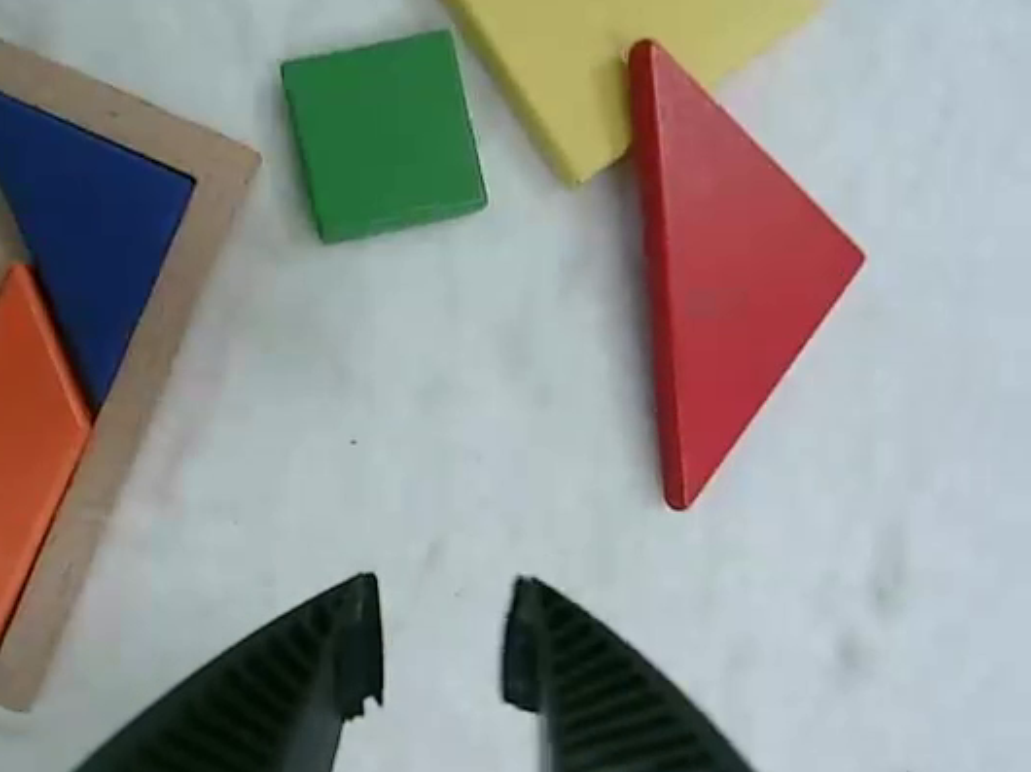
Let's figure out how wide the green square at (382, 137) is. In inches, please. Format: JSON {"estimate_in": 1.4}
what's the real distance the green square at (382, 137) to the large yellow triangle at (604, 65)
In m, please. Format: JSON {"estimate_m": 0.049}
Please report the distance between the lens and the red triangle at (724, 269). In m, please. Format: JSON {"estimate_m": 0.184}
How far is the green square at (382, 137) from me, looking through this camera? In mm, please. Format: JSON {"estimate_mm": 177}
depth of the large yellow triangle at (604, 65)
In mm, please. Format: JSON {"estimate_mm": 182}
